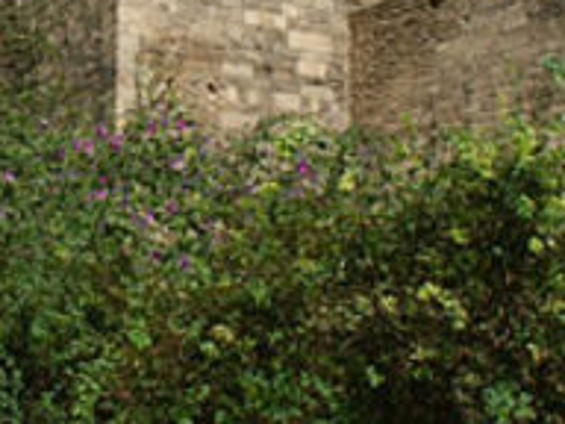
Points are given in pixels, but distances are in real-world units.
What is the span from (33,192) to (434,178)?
15.7ft

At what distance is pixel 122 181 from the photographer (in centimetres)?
1152

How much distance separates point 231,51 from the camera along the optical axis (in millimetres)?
17206

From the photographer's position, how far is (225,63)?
56.3 feet

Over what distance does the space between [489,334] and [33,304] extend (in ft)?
6.87

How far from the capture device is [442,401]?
4.93 meters

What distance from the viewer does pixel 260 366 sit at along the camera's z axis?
17.3ft

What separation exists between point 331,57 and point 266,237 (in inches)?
507

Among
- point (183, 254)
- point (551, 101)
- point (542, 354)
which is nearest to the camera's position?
point (542, 354)

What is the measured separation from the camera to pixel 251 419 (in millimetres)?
5238

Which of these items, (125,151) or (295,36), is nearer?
(125,151)

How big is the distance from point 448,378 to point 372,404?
255mm

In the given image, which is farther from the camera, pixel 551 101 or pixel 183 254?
pixel 551 101

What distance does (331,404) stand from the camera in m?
5.00

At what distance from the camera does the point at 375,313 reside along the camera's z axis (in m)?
5.00

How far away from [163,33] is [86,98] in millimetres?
958

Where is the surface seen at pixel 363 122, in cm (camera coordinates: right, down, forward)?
(84, -94, 1865)

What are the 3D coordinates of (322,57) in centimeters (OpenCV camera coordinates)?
(39, -158, 1809)

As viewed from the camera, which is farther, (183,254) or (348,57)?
(348,57)

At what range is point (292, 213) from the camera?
5.46 meters

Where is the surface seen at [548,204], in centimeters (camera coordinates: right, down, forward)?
(72, -2, 488)

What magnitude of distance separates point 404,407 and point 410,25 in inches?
548

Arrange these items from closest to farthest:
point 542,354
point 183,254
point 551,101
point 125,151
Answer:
point 542,354 < point 183,254 < point 125,151 < point 551,101
